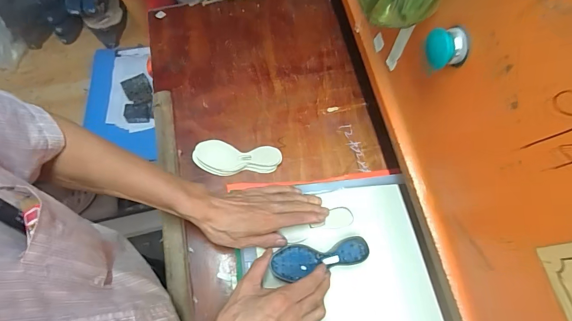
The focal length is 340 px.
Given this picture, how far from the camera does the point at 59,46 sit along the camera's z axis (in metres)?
0.893

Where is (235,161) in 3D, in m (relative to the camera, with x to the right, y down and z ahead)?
(-0.085, 0.001, 0.563)

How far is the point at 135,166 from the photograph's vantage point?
16.95 inches

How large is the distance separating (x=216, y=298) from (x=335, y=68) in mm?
462

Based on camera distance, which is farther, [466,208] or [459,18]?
[466,208]

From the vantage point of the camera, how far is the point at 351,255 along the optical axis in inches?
18.65

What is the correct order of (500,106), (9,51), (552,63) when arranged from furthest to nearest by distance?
1. (9,51)
2. (500,106)
3. (552,63)

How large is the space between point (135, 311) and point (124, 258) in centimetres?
12.2

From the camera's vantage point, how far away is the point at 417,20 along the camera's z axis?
33.9 cm

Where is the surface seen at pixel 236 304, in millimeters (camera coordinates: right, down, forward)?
(-58, 169, 397)

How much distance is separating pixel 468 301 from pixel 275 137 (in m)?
0.373

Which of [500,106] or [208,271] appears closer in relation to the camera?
[500,106]

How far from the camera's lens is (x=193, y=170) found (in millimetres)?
575

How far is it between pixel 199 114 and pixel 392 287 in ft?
1.498

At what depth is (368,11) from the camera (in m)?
0.349

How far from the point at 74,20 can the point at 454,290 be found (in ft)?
3.260

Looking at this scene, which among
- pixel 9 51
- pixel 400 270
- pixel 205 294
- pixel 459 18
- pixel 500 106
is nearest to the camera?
pixel 500 106

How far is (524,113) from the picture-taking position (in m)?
0.267

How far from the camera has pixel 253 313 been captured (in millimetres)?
382

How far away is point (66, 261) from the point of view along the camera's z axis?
0.284 m

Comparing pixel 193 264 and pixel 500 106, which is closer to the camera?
pixel 500 106

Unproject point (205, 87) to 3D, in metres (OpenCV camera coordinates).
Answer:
(-0.150, -0.136, 0.629)

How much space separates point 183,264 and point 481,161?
0.412m
